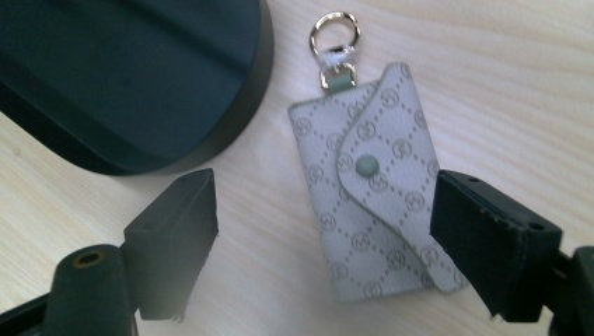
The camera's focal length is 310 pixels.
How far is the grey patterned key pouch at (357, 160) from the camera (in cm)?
14.4
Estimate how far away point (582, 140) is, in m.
0.15
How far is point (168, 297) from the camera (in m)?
0.07
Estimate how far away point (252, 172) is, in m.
0.18
